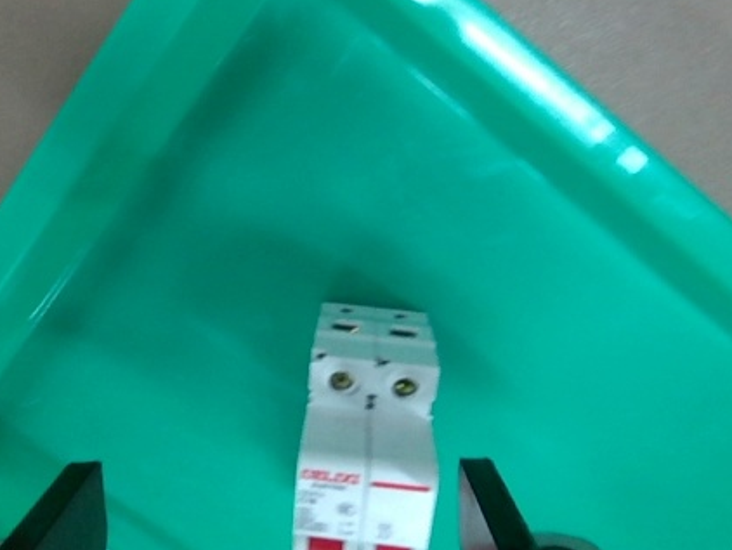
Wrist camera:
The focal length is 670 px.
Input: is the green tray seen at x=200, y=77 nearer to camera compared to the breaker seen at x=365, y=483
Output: No.
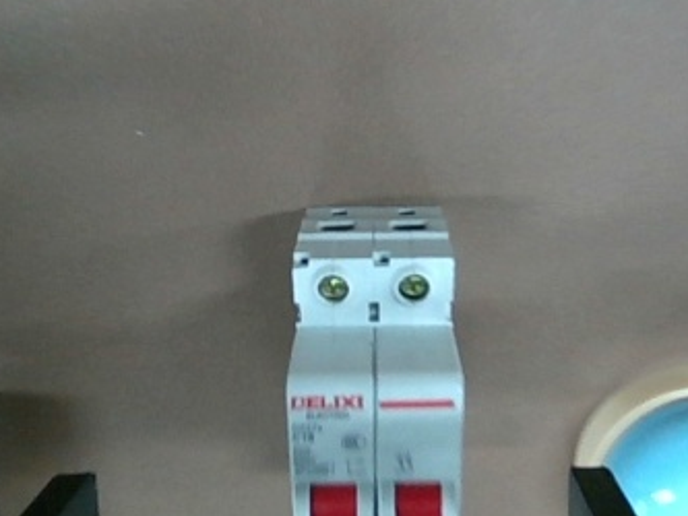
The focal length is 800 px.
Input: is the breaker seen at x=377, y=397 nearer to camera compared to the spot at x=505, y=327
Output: Yes.
